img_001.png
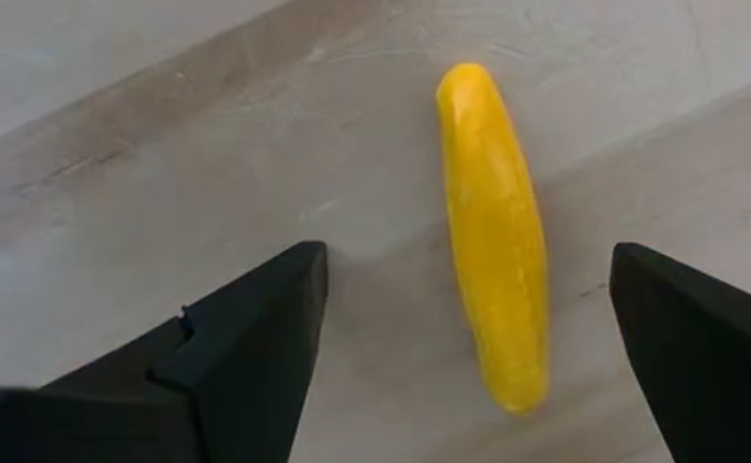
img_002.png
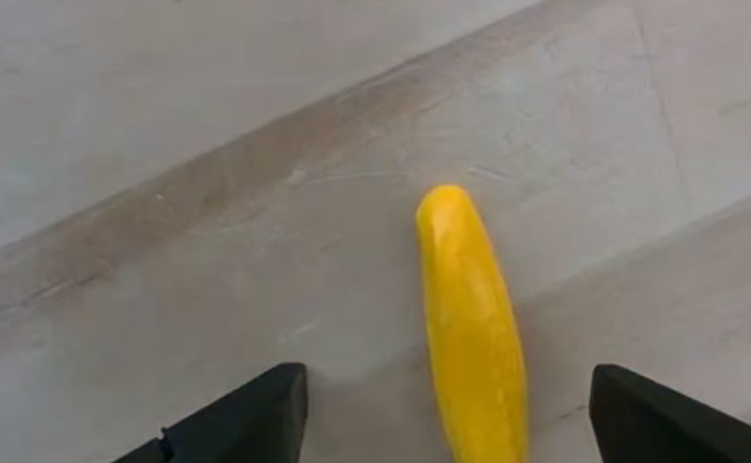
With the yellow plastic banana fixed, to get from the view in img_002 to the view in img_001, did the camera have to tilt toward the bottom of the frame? yes
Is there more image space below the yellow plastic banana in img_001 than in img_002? yes
